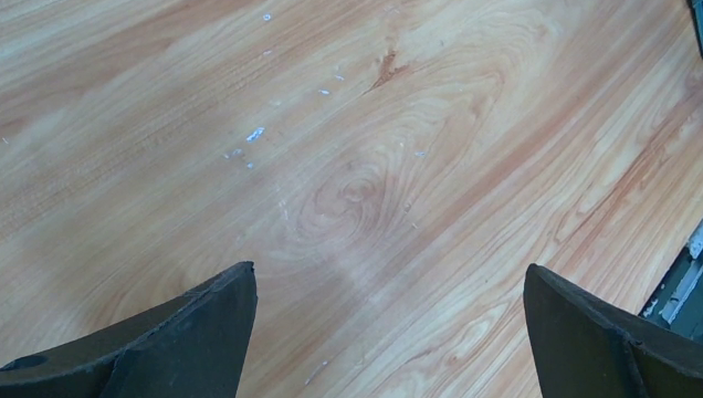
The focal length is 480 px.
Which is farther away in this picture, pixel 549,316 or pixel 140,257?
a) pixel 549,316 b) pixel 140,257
b)
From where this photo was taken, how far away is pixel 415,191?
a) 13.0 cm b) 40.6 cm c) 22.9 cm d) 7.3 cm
c)
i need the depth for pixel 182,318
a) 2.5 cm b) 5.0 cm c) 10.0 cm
c)
